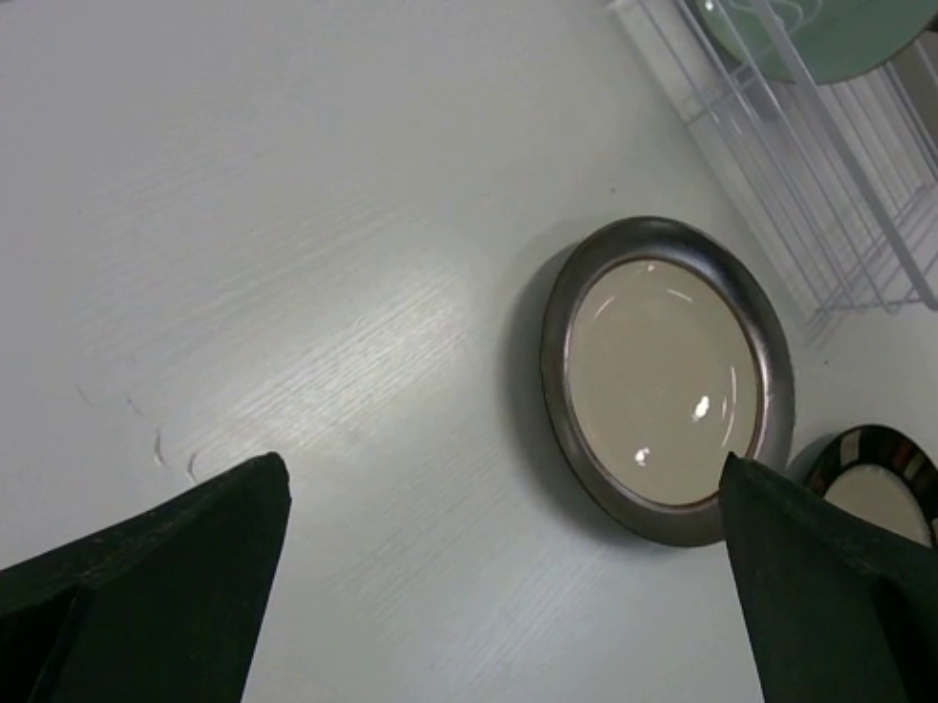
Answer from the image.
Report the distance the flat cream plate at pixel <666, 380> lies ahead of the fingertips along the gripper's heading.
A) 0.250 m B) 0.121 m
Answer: A
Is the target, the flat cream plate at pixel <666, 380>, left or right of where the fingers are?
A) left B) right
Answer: B
